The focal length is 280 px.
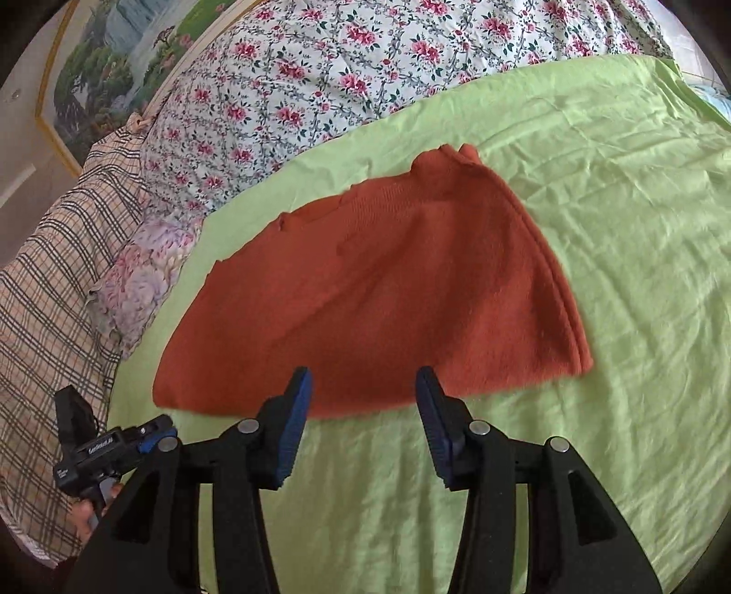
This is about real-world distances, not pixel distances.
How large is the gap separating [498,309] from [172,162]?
82.0 centimetres

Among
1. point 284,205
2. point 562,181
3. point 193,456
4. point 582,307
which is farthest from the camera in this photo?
point 284,205

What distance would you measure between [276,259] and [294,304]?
0.103 meters

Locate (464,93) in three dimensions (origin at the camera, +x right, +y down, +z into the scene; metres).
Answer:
(0.168, -0.341, 0.346)

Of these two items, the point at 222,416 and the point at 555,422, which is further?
the point at 222,416

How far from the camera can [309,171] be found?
0.485 metres

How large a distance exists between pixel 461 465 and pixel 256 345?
0.238 m

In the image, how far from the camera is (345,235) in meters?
0.315

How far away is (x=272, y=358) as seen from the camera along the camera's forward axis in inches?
9.57

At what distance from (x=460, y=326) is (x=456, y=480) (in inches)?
4.08

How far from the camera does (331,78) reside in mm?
394

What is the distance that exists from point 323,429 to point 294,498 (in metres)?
0.058

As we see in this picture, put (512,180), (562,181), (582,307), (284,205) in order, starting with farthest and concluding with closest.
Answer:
(284,205) → (512,180) → (562,181) → (582,307)

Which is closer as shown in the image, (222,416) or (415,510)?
(415,510)

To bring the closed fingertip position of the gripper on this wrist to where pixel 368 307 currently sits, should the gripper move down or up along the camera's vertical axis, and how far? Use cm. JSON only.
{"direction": "up", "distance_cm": 3.2}

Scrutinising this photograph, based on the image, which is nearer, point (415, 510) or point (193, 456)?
point (193, 456)

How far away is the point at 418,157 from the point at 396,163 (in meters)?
0.088

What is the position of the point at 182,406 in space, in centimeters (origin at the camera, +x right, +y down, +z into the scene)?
(-22.8, 13.4, 28.5)

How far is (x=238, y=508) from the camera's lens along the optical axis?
0.149ft

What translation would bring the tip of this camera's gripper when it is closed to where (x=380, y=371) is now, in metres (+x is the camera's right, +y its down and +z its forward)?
(0.010, 0.009, 0.048)

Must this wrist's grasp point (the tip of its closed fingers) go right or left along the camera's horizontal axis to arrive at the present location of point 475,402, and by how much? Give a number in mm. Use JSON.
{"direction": "right", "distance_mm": 58}

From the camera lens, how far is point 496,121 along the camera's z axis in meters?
0.290

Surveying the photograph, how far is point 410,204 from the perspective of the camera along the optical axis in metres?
0.288

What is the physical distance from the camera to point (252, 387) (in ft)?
0.774

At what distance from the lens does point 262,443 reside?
0.073 metres

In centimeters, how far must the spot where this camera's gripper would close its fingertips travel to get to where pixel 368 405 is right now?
5.0

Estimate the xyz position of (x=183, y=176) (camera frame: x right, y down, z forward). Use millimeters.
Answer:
(-493, -342, 601)
